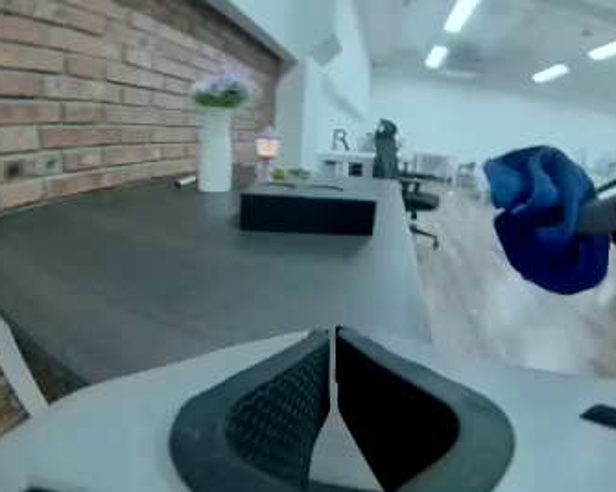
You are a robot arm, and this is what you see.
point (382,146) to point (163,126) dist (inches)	75.9
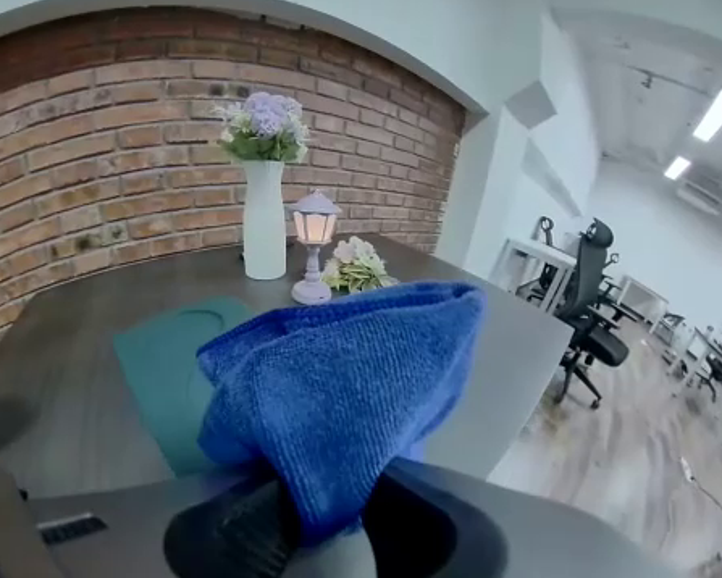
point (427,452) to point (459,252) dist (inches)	50.5
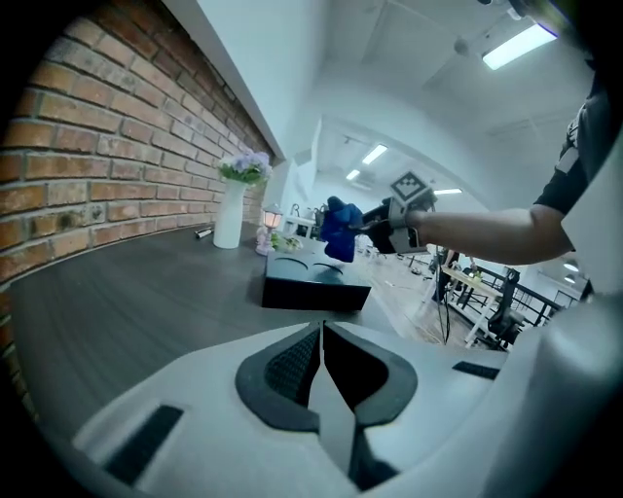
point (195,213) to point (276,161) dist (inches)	45.7
